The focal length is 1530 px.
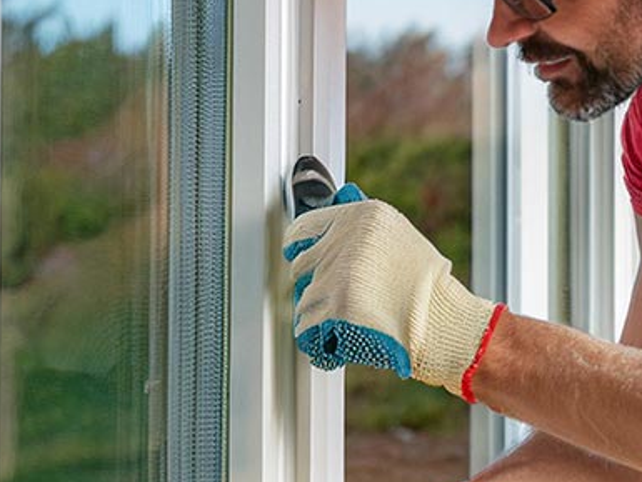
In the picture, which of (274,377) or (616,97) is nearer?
(274,377)

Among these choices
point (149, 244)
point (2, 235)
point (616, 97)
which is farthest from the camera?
point (616, 97)

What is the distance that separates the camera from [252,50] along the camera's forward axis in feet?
3.81

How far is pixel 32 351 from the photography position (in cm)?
94

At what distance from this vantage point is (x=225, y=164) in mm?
1173

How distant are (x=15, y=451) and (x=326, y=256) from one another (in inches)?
12.2

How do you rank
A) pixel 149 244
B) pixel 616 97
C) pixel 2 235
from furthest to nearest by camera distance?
pixel 616 97, pixel 149 244, pixel 2 235

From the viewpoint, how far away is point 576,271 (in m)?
2.81

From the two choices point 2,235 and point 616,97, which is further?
point 616,97

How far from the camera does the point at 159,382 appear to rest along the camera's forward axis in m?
1.10

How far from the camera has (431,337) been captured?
119cm

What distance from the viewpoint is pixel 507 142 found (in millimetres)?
2540

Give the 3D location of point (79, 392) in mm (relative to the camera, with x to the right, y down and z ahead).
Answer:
(-153, 96, 997)

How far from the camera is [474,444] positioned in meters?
2.51

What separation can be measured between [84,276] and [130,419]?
0.13 m

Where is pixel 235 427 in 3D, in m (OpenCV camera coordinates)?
(-0.06, 0.14, 1.18)

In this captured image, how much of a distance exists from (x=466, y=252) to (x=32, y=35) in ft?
5.03

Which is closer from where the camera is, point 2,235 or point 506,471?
point 2,235

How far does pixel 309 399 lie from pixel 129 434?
8.0 inches

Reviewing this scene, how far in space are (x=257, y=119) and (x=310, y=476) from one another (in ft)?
0.95

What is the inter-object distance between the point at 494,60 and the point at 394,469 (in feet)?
2.23

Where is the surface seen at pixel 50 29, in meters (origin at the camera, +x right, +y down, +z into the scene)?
(-0.16, -0.13, 0.93)

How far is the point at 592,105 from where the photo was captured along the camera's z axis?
4.77 ft
